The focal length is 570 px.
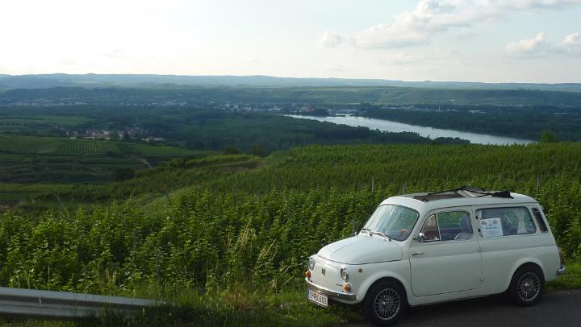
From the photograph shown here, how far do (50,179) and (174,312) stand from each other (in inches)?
2624

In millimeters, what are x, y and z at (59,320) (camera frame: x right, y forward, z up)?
(-2655, 6527, -1802)

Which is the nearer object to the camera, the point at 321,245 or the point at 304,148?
the point at 321,245

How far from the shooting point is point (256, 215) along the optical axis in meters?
19.9

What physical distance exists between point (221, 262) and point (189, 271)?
695 millimetres

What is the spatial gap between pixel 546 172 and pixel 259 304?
109 ft

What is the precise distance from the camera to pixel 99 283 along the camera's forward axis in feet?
28.0

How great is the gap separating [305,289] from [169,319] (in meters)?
3.39

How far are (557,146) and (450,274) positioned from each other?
43.0 meters

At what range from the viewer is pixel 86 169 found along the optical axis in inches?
3007

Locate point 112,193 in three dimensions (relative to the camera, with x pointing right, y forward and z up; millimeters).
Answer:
(-16902, 54000, -2875)

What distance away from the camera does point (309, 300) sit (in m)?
8.05

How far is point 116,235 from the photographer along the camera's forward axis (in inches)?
579

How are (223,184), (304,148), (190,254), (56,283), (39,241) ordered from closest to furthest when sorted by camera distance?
(56,283) < (190,254) < (39,241) < (223,184) < (304,148)

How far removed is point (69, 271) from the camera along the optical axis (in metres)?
11.5

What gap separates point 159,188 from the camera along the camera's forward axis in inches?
2143

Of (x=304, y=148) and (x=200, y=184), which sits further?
(x=304, y=148)

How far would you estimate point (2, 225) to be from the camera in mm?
16766

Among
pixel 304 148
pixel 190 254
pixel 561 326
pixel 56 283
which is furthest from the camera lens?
pixel 304 148

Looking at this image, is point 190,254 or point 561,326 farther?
point 190,254

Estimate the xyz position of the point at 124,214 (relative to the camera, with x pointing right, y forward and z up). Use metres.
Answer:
(-5.20, 17.81, -1.61)

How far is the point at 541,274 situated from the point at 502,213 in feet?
3.54

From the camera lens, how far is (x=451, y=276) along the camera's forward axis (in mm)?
8008
